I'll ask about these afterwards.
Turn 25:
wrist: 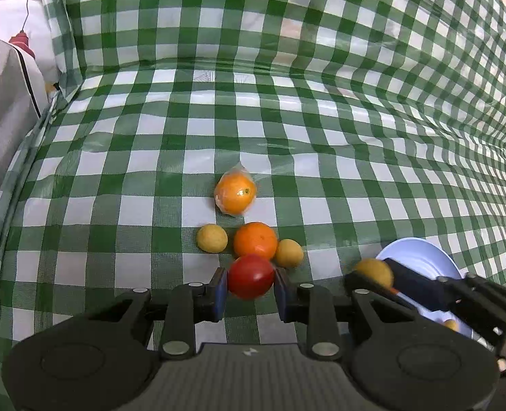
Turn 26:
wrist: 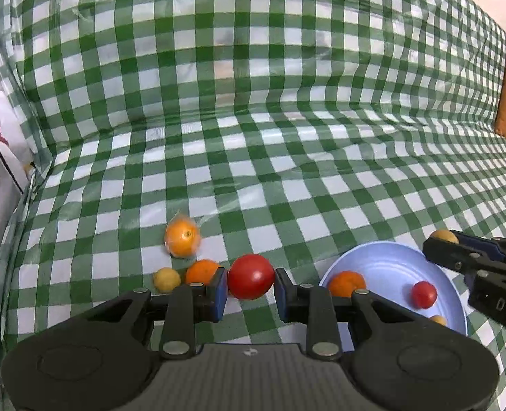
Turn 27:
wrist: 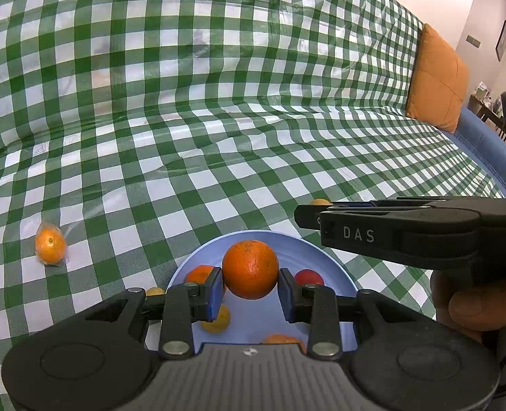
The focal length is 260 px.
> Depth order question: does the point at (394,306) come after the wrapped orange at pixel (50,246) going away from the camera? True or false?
False
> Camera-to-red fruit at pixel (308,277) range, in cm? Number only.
24.6
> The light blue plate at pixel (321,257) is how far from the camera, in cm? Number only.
26.9
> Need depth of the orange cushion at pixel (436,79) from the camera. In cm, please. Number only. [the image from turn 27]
74.3
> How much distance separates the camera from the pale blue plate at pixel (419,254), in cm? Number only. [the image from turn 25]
25.3
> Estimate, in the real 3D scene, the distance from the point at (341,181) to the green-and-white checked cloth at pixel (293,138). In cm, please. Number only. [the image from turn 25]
8.2
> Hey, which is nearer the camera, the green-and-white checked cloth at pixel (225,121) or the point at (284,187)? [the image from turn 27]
point at (284,187)
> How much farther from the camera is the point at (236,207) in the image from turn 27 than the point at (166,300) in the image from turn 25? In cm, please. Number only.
23.2
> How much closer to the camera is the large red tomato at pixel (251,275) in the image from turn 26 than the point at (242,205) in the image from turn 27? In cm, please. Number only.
18.4
